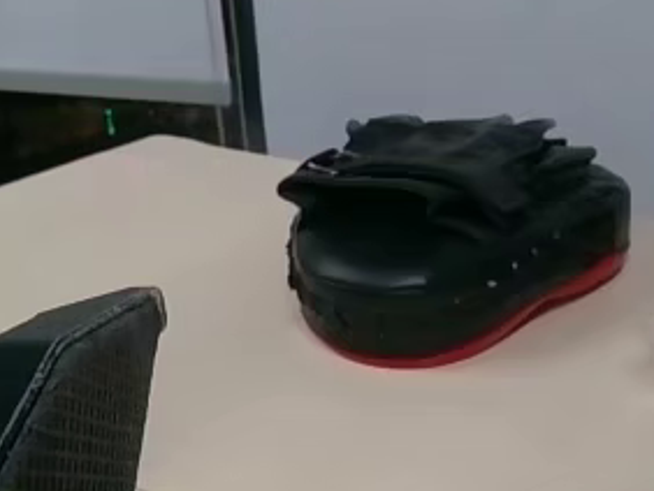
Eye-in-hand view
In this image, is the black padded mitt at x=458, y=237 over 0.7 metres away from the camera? no
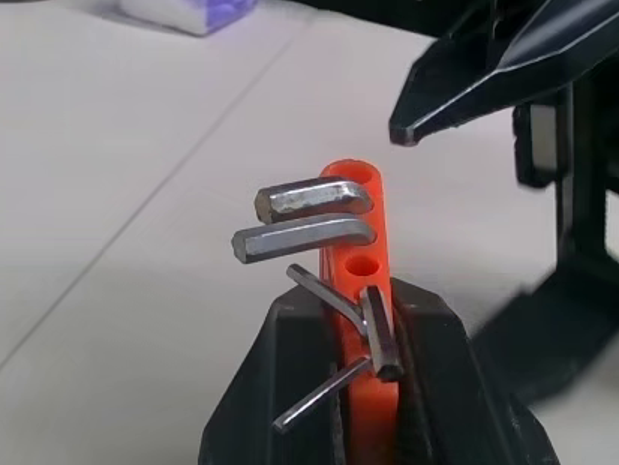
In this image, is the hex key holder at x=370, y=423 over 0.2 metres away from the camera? no
